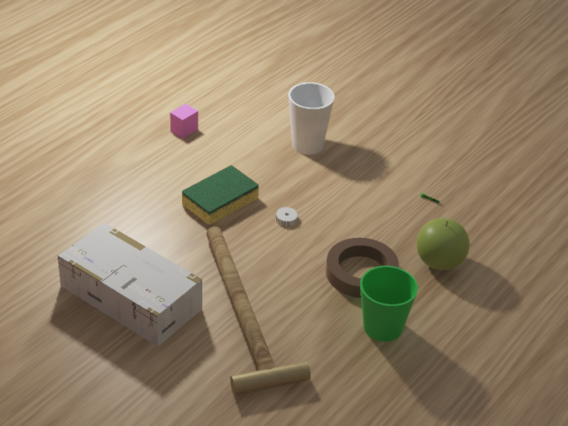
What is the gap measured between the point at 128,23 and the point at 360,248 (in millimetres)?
792

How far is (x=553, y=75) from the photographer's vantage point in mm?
2346

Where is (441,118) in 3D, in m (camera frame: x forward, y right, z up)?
(2.221, 0.288, 0.173)

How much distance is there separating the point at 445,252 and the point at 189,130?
54.0 cm

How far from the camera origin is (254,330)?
175.4cm

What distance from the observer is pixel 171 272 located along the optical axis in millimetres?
1785

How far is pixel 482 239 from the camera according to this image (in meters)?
1.970

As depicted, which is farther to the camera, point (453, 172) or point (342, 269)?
point (453, 172)

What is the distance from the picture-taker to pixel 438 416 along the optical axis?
1.681 m

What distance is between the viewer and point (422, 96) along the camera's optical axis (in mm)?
2272

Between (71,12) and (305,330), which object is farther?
(71,12)

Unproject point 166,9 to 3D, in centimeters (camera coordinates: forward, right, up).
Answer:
(246.5, -23.9, 41.4)

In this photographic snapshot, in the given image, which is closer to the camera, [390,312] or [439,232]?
[390,312]

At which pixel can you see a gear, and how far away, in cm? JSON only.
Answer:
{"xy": [287, 216], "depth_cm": 197.2}

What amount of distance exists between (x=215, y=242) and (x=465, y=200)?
17.47 inches

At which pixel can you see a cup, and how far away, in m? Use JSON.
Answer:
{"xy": [310, 116], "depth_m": 2.054}

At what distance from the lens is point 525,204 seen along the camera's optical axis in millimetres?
2043

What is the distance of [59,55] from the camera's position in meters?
2.318

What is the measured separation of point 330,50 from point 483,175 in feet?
1.491
